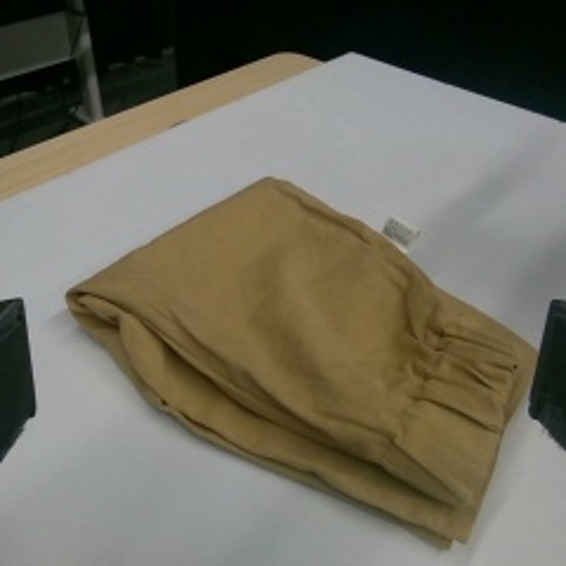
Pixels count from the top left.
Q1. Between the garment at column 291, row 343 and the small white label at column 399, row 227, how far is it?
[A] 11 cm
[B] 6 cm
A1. [A] 11 cm

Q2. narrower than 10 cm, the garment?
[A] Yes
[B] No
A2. [B] No

